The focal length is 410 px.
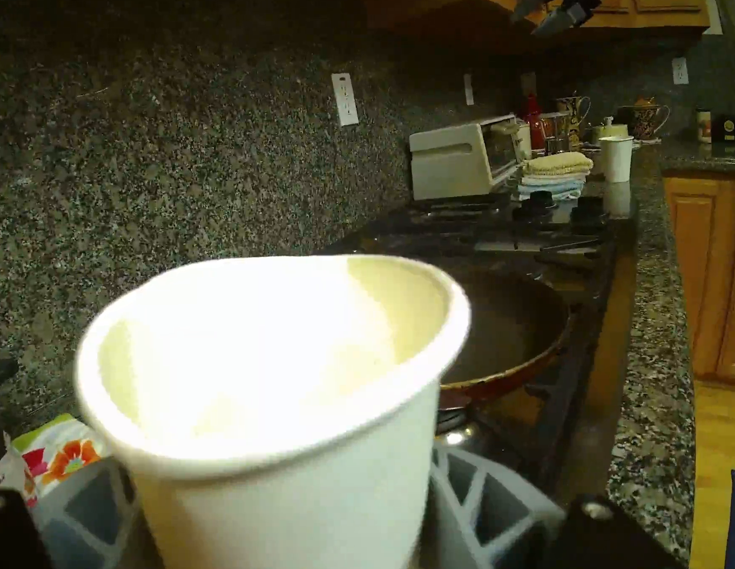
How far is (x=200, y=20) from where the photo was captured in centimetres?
60.9

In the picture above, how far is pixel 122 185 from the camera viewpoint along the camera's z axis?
0.52 meters

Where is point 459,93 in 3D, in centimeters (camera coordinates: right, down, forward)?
(33.3, -67.6, 149.1)

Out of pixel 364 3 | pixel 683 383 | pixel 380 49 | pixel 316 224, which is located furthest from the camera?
pixel 380 49

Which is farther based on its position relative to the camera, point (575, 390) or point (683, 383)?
point (683, 383)

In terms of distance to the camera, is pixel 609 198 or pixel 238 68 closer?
pixel 238 68

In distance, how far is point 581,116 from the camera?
1892 mm

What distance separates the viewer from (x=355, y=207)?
989 millimetres

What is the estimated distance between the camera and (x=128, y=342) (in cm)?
7.8

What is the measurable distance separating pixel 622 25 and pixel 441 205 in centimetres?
120.3

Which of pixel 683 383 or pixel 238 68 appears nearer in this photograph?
pixel 683 383

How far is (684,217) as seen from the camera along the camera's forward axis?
1.38 m

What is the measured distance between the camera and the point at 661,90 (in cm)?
178.1

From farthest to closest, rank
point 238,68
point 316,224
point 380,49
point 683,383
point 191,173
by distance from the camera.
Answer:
1. point 380,49
2. point 316,224
3. point 238,68
4. point 191,173
5. point 683,383

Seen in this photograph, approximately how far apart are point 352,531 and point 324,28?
1.00m

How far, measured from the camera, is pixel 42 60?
417mm

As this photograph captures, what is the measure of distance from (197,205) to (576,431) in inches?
22.97

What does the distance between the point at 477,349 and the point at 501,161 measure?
0.97 m

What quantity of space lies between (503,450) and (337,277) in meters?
0.20

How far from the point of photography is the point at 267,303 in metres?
0.11

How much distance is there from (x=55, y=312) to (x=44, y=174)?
6.88 inches

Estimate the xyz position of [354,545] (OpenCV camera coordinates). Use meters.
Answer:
(-0.001, 0.044, 0.064)

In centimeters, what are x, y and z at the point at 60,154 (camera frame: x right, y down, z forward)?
(-37.8, -17.2, 44.6)
